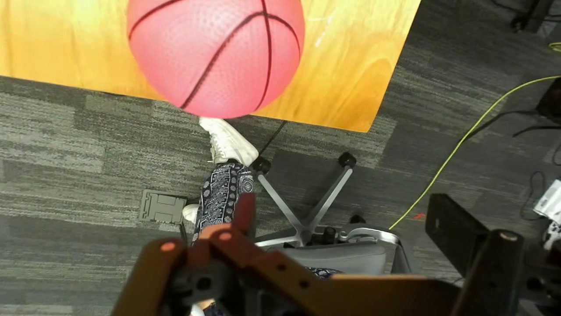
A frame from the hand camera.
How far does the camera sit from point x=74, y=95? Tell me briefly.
Maybe 1.14m.

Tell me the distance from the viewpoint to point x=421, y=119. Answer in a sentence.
I'd estimate 1.53m.

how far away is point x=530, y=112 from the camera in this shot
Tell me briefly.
1.64m.

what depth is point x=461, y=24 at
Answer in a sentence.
It's 1.34m away.

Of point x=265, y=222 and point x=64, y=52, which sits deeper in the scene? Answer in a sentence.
Point x=265, y=222 sits farther back.

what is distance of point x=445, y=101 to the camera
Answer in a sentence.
It's about 1.50m away.

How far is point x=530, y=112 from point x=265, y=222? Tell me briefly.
Best guess: 1.46m.

